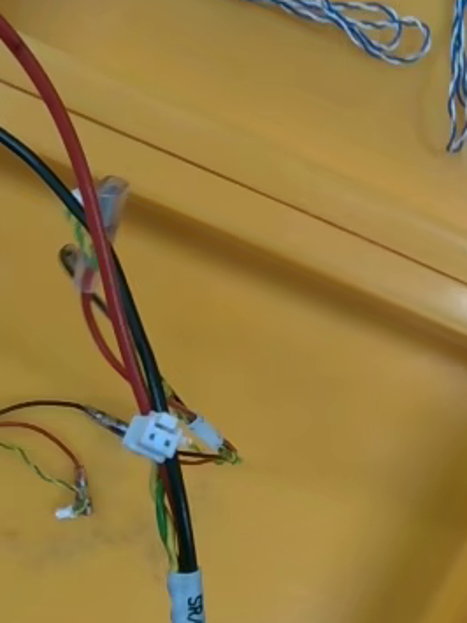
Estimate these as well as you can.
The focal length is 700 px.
* **farther from viewpoint the spot at pixel (6, 158) vs the spot at pixel (50, 71):** The spot at pixel (6, 158).
* **distance camera to the spot at pixel (234, 448):** 30.1 cm.
* **the spot at pixel (290, 111) depth estimate:** 28.2 cm.
* **distance from camera to the spot at pixel (294, 104):** 28.2 cm.
